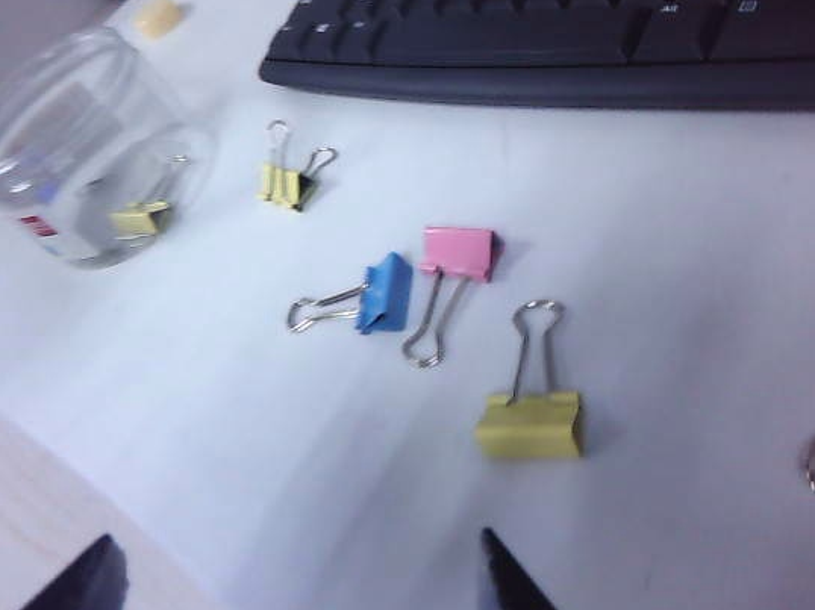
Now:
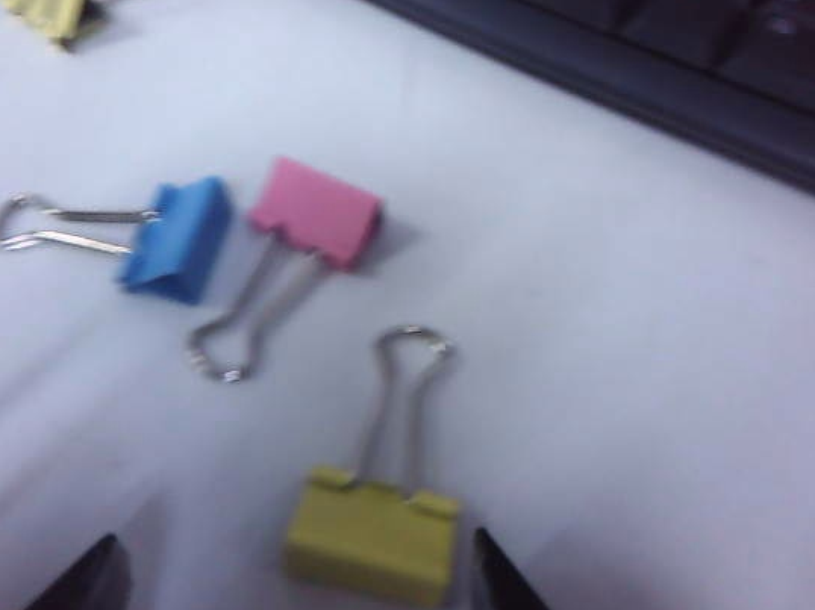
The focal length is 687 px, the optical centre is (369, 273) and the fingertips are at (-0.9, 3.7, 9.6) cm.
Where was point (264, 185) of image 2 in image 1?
[423, 247]
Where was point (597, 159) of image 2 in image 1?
[644, 150]
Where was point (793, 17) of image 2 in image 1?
out of view
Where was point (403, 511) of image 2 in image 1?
[544, 405]
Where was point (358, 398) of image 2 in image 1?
[507, 352]
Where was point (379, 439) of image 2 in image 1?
[524, 371]
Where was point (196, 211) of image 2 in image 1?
[387, 276]
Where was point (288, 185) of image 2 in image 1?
[436, 242]
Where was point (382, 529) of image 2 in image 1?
[533, 417]
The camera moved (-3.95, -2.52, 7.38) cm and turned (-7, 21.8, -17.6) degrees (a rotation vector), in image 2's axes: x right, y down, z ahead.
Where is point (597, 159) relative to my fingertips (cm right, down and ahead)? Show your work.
Same point in image 1: (644, 150)
Lens distortion: small
With the camera's turn undone = (644, 150) rotated by (7, -21.8, 17.6) degrees = (410, 121)
Disparity in x = 410 - 597 = -187 px
Pixels from centre = 410 - 369 = 41 px
Depth = (focal length * move right - pixels from centre * move ahead) / disparity = (687 * (-3.95) - 41 * 7.38) / (-187) = (-2713.65 - 302.58) / (-187) = -3016.23 / (-187) = 16.1 cm
Right of the camera = (x - centre x) * depth / focal length = (597 - 369) * 16.1 / 687 = 5.3 cm
Down from the camera = (y - centre y) * depth / focal length = (159 - 273) * 16.1 / 687 = -2.7 cm
Offset = (right, down, depth) - fingertips = (5.3, -2.7, 16.1) - (-0.9, 3.7, 9.6) = (6.2, -6.4, 6.5) cm
Between the fingers? no
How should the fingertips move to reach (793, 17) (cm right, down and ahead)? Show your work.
Same point in image 1: out of view, so can't triangulate
Estimated depth ~ 15.9 cm
Right of the camera = (x - centre x) * depth / focal length = (793 - 369) * 15.9 / 687 = 9.8 cm
Down from the camera = (y - centre y) * depth / focal length = (17 - 273) * 15.9 / 687 = -5.9 cm
Offset = (right, down, depth) - fingertips = (9.8, -5.9, 15.9) - (-0.9, 3.7, 9.6) = (10.7, -9.6, 6.3) cm
Between the fingers? no
